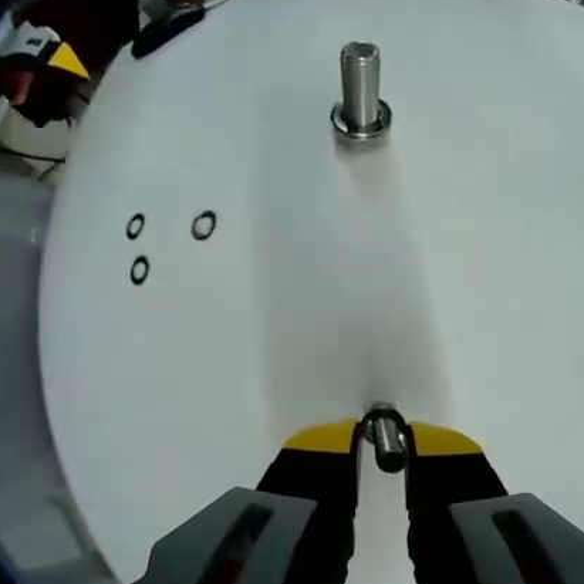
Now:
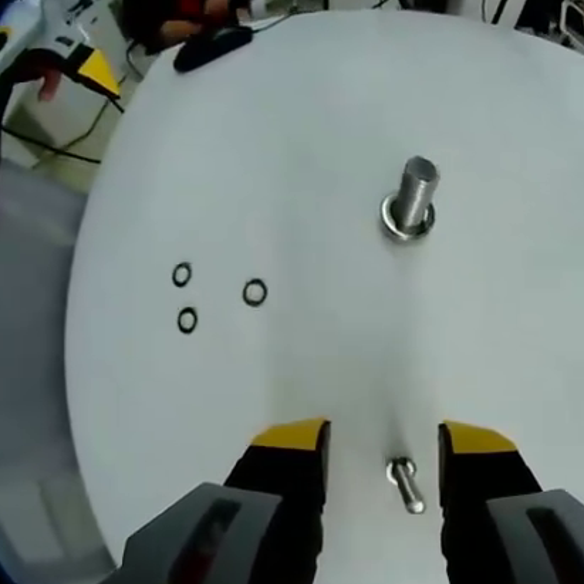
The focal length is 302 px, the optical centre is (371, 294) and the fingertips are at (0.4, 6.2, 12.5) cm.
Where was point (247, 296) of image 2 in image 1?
[197, 231]
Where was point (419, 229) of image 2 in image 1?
[375, 127]
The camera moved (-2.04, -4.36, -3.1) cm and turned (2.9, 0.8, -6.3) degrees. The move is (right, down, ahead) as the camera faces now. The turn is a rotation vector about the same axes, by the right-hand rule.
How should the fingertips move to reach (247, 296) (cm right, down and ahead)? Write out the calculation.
Match in image 1: (197, 231)
Lens distortion: too large to triangulate
Depth ≈ 19.1 cm
Right of the camera ≈ -8.3 cm
Down from the camera ≈ 0.2 cm
Offset = (right, down, depth) - fingertips = (-8.3, 0.2, 19.1) - (0.4, 6.2, 12.5) = (-8.7, -6.0, 6.6) cm
Would the fingertips close on that exact spot? no
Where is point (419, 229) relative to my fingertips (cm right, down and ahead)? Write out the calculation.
Match in image 1: (375, 127)
Lens distortion: too large to triangulate
Depth ≈ 19.0 cm
Right of the camera = (x - centre x) * depth / focal length = (419 - 371) * 19.0 / 302 = 3.0 cm
Down from the camera = (y - centre y) * depth / focal length = (229 - 294) * 19.0 / 302 = -4.1 cm
Offset = (right, down, depth) - fingertips = (3.0, -4.1, 19.0) - (0.4, 6.2, 12.5) = (2.6, -10.3, 6.5) cm
Would the fingertips close on that exact spot? no
